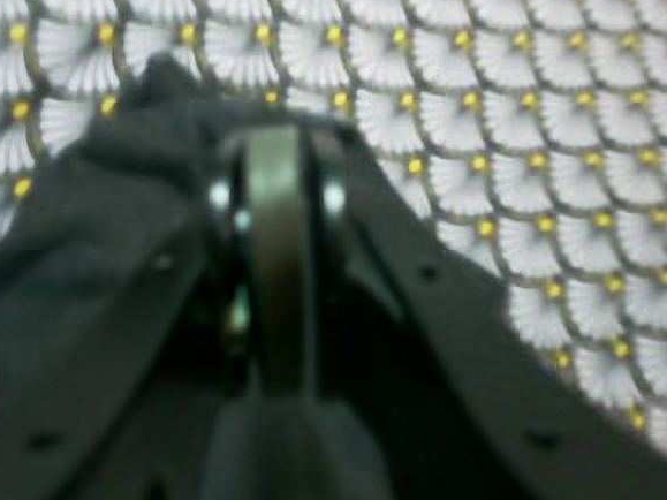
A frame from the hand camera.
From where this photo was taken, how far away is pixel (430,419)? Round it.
7 cm

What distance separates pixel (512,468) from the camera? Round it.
6 cm

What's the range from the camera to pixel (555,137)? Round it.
26 cm

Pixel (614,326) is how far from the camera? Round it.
26 cm

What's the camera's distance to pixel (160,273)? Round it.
9 cm

